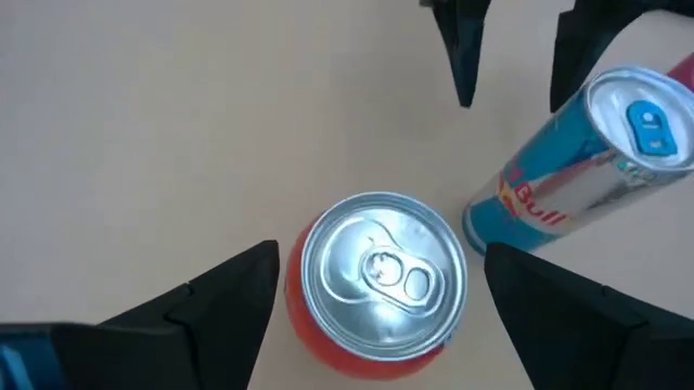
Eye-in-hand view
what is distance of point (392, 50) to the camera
Around 352 mm.

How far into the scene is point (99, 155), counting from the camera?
Close to 267 mm.

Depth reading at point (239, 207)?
The depth is 261 mm.

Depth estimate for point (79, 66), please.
Roughly 301 mm from the viewpoint.

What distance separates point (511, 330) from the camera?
It's roughly 93 mm from the lens.

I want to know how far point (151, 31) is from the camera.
328 mm.

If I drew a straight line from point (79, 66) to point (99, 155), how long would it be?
~98 mm

